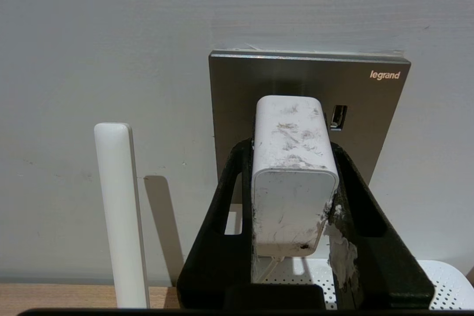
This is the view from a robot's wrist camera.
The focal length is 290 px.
How wide is the white adapter, for grasping purposes, in millimeters? Answer: Around 30 millimeters
How much does the white adapter measure along its longest side, in millimeters? Answer: Around 69 millimeters
Is it the grey wall socket or the white adapter that's closer to the camera? Answer: The white adapter
What is the depth value of the router, in millimeters? Answer: Around 207 millimeters
